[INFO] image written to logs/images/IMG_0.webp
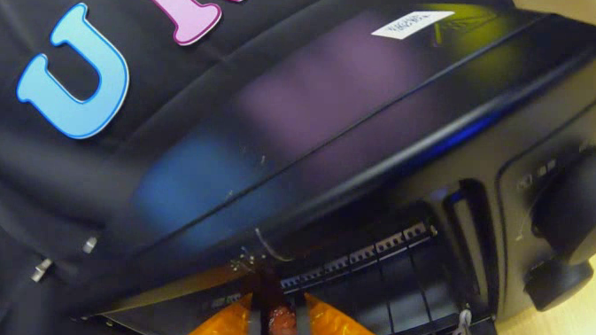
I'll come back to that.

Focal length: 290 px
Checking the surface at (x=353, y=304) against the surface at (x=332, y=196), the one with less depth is the surface at (x=332, y=196).
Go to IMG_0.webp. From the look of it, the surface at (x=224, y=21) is 48.0 centimeters from the camera.
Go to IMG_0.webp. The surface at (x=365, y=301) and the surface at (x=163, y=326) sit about 18.1 centimeters from each other.
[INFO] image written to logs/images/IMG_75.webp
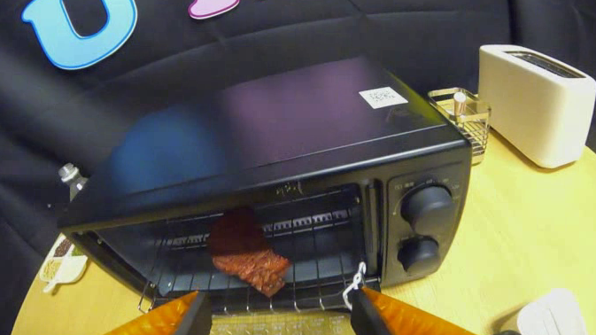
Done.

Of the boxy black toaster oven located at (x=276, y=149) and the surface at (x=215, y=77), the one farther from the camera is the surface at (x=215, y=77).
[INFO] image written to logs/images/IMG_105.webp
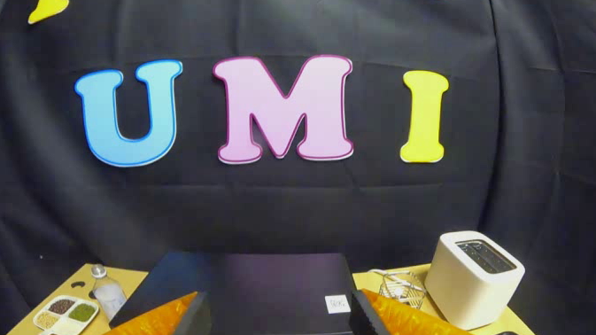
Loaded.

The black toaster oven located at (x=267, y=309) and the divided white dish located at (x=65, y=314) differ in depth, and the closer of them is the black toaster oven.
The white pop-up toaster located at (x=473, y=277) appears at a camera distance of 40.6 centimeters.
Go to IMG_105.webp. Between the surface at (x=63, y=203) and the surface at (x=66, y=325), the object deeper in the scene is the surface at (x=63, y=203).
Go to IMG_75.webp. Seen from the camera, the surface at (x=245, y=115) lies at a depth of 25.6 centimeters.
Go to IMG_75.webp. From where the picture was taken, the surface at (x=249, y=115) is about 25.3 centimeters away.
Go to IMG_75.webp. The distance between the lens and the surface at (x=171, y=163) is 22.0 centimeters.
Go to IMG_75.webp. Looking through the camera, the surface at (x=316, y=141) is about 19.0 centimeters away.
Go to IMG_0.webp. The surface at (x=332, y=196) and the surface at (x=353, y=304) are 20.2 centimeters apart.
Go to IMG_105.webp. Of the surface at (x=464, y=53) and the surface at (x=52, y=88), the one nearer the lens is the surface at (x=52, y=88).
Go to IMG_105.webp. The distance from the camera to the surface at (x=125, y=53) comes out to 66.3 centimeters.
